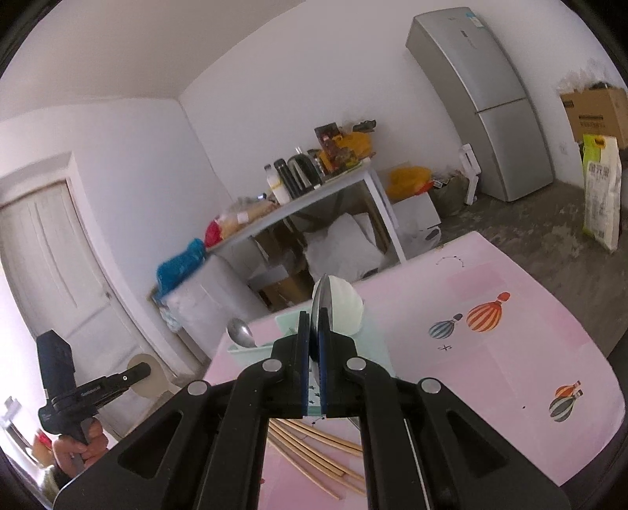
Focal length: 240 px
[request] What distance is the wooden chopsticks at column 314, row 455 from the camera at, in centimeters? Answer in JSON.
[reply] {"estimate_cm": 22.6}
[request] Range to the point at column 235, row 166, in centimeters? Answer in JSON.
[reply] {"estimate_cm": 244.1}
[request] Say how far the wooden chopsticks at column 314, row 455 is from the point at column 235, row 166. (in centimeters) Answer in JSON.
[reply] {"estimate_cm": 268.9}
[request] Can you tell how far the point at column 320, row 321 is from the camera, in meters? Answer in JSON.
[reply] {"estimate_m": 0.110}
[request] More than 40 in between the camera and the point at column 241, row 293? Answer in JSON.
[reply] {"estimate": true}
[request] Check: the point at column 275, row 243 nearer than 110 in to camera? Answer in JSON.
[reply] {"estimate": true}
